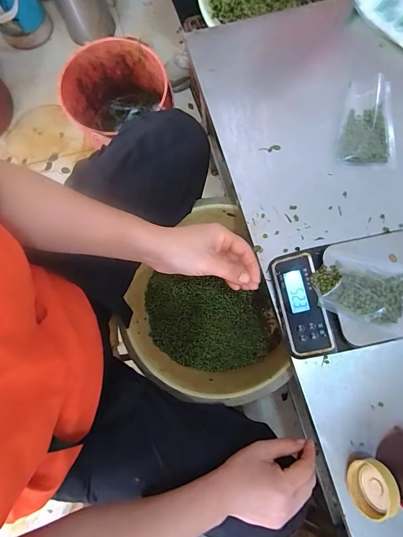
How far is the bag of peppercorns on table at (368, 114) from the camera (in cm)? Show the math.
Edges: (380, 73), (380, 165)
Actual size ≈ 15.2 cm
Size in the image = 165 − 73 = 92 px
Focal length ≈ 330 px
Distance = focal length × actual size ÷ size in the image = 330 × 15.2 ÷ 92 = 54.5 cm
